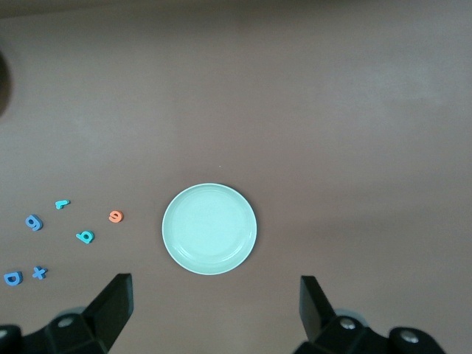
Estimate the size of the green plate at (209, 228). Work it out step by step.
Real size ≈ 20.0 cm
Edge pixels: (161, 228), (257, 228)
Size in pixels = 257 - 161 = 96 px
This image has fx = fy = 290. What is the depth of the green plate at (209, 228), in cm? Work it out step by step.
Distance = focal length · real size / size in pixels = 290 · 20.0 / 96 = 60.4 cm
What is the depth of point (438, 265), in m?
0.640
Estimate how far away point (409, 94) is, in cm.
59.6
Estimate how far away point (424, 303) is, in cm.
64.9
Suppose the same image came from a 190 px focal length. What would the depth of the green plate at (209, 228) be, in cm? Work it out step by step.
Distance = focal length · real size / size in pixels = 190 · 20.0 / 96 = 39.6 cm
